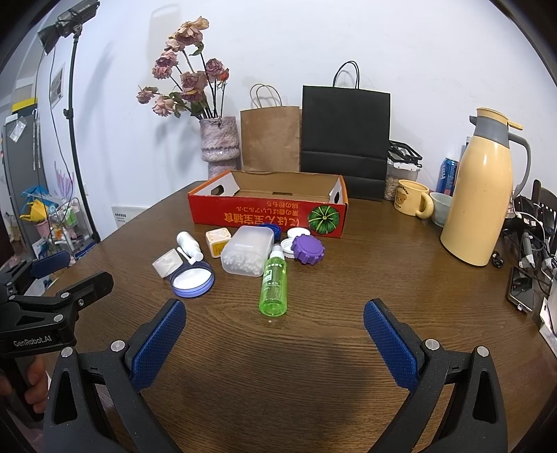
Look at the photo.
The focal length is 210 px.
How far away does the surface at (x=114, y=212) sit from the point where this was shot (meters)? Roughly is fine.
Depth: 1.06 meters.

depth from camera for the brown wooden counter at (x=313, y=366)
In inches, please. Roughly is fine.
That's 7 inches.

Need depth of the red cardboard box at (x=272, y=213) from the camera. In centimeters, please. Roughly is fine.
I'd estimate 40 centimeters.

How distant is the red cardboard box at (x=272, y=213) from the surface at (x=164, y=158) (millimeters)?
They're about 705 millimeters apart.

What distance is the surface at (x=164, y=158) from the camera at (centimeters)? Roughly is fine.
81 centimeters, roughly.

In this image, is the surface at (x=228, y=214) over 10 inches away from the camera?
yes

